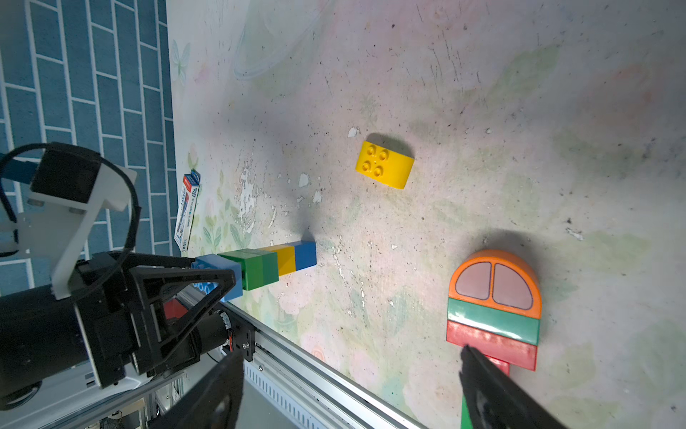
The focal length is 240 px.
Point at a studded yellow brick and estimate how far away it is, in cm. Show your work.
Location: (382, 164)
Edges: (359, 156), (408, 175)
Size in pixels = √((408 − 359)² + (175 − 156)²) = 53 px
True size ≈ 5.6 cm
Depth = focal length × true size ÷ size in pixels = 240 × 5.6 ÷ 53 = 25.4 cm
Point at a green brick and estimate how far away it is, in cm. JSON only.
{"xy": [511, 325], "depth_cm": 17.9}
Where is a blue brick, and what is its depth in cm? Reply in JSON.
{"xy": [103, 39], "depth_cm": 54.9}
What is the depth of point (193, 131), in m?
0.565
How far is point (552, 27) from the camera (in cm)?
17.8
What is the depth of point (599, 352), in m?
0.175
